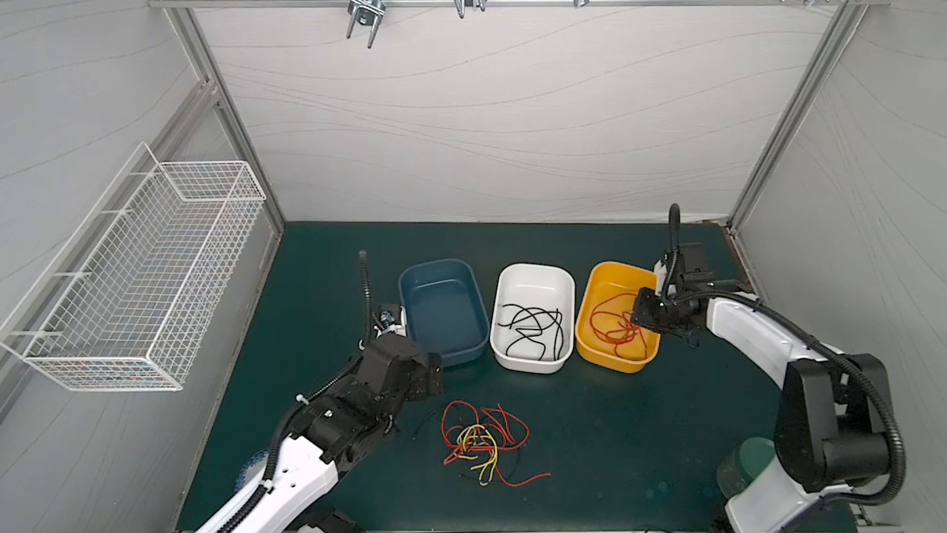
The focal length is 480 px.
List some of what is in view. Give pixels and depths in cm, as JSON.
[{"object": "black cable", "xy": [530, 323], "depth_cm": 104.2}, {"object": "white wire basket", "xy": [136, 294], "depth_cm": 69.7}]
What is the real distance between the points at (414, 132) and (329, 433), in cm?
72.4
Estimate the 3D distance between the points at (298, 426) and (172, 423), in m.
0.474
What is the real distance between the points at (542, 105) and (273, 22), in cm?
53.1
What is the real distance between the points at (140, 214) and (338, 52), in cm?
45.0
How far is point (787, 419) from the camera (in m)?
0.506
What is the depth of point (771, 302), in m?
1.138
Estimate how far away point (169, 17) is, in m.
0.840
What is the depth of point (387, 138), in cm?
107.3
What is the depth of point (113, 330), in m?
0.658
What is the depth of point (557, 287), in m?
1.075
